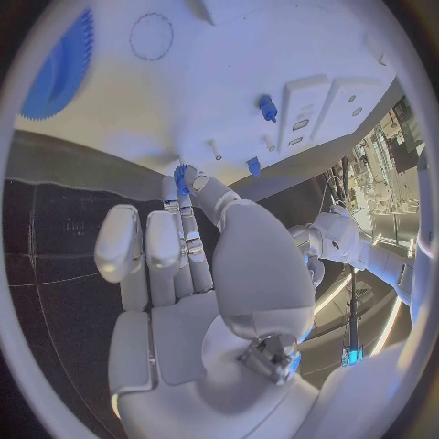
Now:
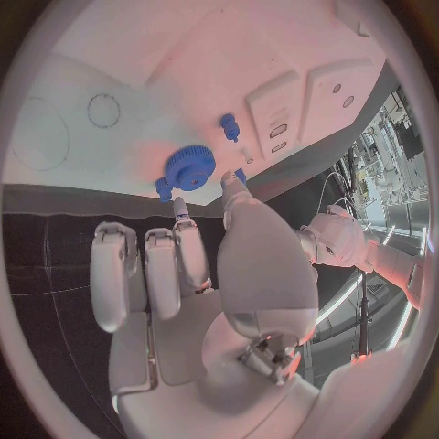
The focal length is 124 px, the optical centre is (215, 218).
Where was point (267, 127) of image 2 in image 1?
[294, 119]
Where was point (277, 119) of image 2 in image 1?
[304, 113]
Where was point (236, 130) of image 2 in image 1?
[274, 112]
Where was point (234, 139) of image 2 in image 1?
[272, 120]
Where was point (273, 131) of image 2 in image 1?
[296, 124]
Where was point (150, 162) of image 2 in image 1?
[176, 125]
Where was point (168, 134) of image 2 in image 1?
[208, 97]
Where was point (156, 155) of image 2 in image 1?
[187, 118]
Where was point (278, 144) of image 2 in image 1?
[295, 139]
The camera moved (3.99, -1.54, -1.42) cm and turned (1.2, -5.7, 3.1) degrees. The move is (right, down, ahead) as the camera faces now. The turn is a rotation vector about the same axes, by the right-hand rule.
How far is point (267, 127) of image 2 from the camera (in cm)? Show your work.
Match in image 1: (294, 119)
Lens distortion: too large to triangulate
Depth ≈ 11.6 cm
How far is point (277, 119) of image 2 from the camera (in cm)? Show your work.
Match in image 1: (304, 113)
Lens distortion: too large to triangulate
Depth ≈ 10.8 cm
